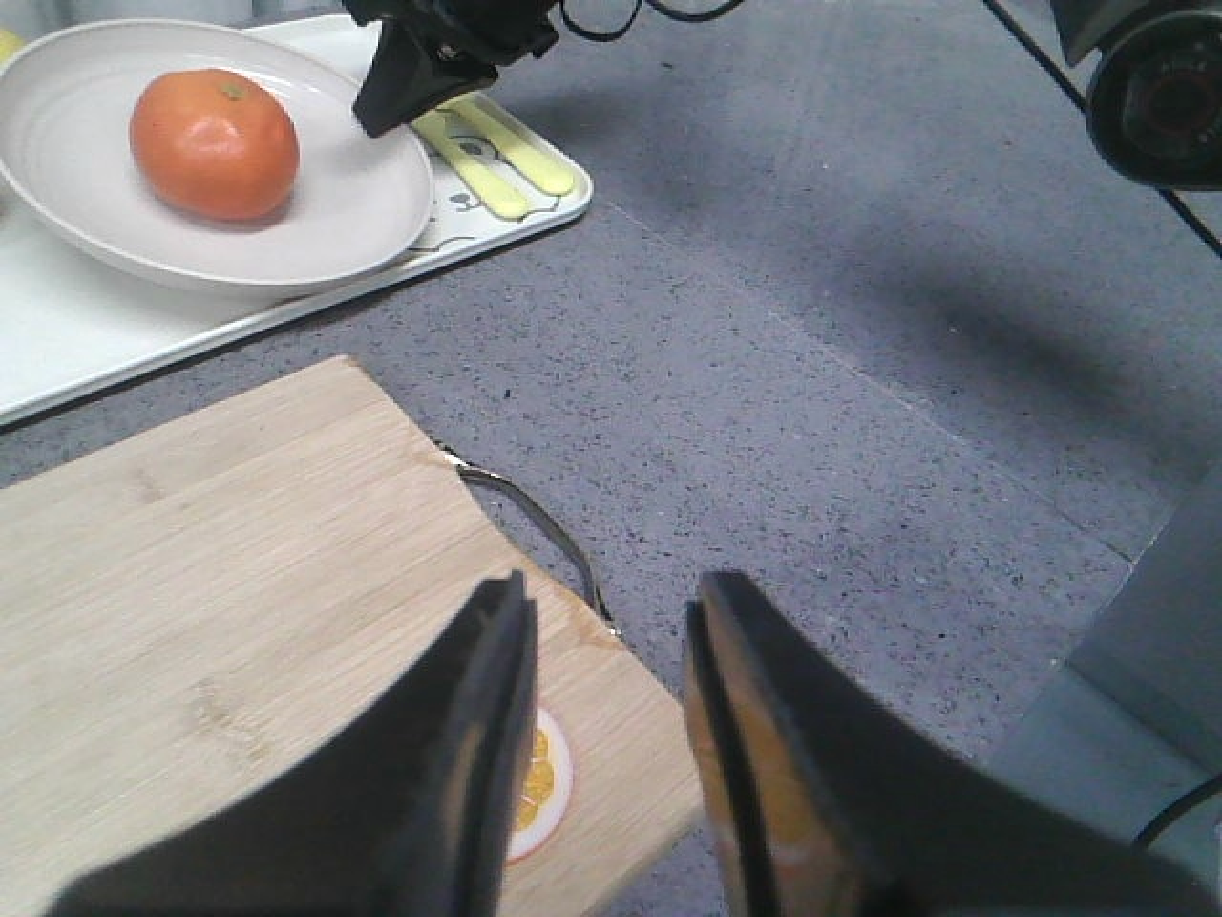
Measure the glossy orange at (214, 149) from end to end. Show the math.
Actual size ≈ 7.2 cm
Edge pixels: (214, 69), (214, 218)
Size in the image = 218 - 69 = 149 px
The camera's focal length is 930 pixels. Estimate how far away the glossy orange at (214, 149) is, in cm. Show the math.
Distance = focal length × actual size / size in the image = 930 × 7.2 / 149 = 44.9 cm
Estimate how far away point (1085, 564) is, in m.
0.41
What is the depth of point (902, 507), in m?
0.42
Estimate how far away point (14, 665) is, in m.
0.29
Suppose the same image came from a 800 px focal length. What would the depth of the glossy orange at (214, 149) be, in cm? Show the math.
Distance = focal length × actual size / size in the image = 800 × 7.2 / 149 = 38.7 cm
